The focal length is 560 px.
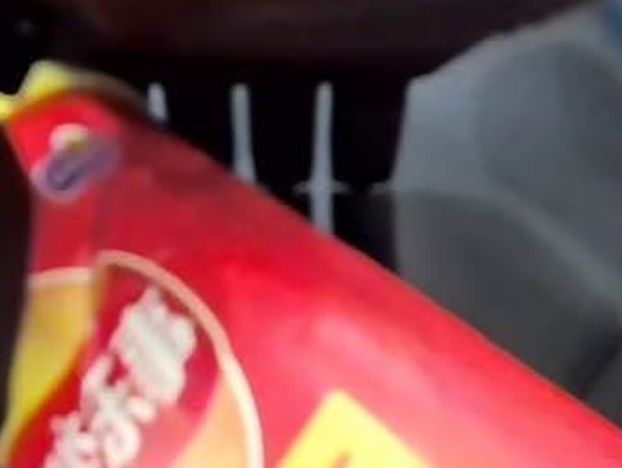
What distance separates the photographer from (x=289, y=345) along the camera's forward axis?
7.6 centimetres

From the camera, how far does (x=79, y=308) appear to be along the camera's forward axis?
7.8 cm

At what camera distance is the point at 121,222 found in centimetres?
7.9

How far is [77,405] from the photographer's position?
79 millimetres

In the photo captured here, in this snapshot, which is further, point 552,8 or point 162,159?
point 162,159

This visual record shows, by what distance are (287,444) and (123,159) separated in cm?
4.7

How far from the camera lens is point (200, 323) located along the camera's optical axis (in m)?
0.077

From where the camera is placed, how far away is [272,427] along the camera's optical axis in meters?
0.075

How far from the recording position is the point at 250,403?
0.075 meters

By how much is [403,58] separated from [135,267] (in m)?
0.046

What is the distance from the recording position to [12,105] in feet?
0.251

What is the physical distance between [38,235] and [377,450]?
0.180 feet

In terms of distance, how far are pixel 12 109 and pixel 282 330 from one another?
0.051 meters

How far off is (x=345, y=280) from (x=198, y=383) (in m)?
0.025

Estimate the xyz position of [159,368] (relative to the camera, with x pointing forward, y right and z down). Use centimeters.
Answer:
(7.7, -2.1, 1.9)

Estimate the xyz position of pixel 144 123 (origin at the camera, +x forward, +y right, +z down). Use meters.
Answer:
(0.087, -0.027, -0.018)

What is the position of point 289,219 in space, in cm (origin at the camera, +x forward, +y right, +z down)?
(8.5, -0.3, -0.2)

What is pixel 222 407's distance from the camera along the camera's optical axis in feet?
0.248

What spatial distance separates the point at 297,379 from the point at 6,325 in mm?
40
